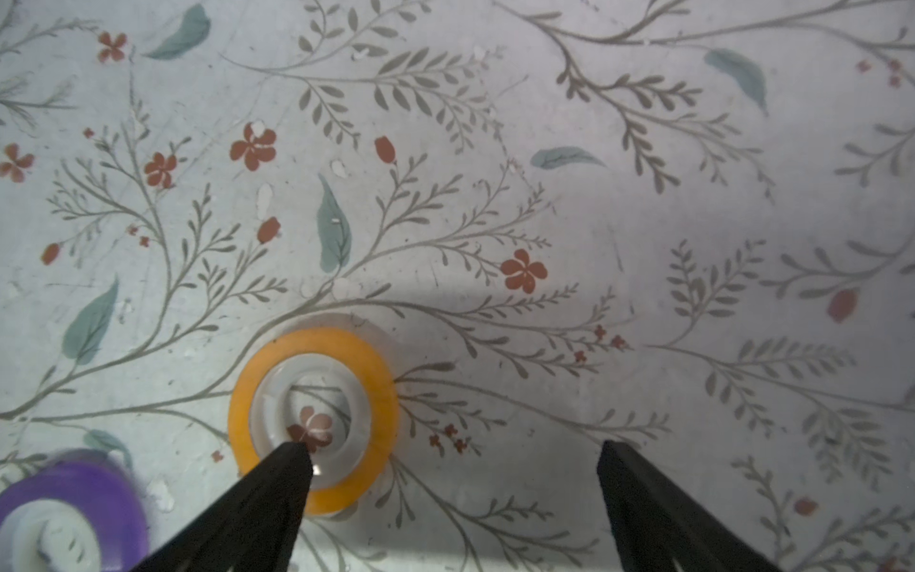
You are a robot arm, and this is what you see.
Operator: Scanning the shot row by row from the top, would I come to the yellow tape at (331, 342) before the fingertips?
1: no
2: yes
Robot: 2
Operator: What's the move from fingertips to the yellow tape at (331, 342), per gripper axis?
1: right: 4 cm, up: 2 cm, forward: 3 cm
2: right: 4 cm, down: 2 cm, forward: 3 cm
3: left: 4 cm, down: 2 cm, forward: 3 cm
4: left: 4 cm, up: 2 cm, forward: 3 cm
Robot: 4
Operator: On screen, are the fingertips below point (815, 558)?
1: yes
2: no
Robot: 2
